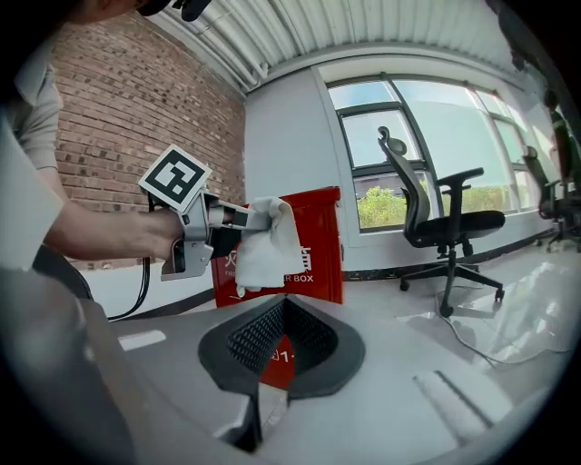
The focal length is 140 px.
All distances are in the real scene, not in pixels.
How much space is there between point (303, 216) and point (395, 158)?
0.810m

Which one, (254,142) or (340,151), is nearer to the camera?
(340,151)

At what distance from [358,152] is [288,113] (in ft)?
3.051

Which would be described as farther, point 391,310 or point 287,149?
point 287,149

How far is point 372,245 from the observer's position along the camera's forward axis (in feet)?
3.344

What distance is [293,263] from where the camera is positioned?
23.4 cm

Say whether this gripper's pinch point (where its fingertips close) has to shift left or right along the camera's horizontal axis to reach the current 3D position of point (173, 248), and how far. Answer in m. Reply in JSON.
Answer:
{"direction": "left", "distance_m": 0.138}

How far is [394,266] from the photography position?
939 mm

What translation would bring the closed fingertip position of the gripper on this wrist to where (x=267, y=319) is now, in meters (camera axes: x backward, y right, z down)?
(0.024, -0.007, 0.008)

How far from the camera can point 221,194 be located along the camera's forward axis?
122.1 centimetres

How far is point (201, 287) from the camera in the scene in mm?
894

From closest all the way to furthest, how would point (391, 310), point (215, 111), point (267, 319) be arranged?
1. point (267, 319)
2. point (391, 310)
3. point (215, 111)

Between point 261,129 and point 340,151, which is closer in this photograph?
point 340,151

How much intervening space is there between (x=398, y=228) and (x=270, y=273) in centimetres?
147.5

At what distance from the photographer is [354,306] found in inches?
27.42

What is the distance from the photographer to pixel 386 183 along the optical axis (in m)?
1.277

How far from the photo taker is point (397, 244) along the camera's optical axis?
93.5 centimetres

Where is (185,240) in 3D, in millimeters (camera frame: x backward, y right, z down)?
(-145, -123, 14)

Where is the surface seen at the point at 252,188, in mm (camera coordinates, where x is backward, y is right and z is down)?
(-1507, -394, -460)

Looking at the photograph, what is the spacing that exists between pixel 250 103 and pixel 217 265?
2.360 meters

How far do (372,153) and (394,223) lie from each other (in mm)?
808

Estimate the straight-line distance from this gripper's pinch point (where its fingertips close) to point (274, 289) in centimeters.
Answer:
17.6

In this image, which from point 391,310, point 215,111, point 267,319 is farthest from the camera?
point 215,111

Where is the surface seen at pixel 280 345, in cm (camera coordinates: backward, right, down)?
(-25.9, -1.5, 26.7)

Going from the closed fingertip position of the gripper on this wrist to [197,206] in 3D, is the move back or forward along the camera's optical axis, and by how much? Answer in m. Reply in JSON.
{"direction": "forward", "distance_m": 0.039}

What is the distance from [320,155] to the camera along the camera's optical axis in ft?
3.961

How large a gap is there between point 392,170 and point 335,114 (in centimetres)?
83.3
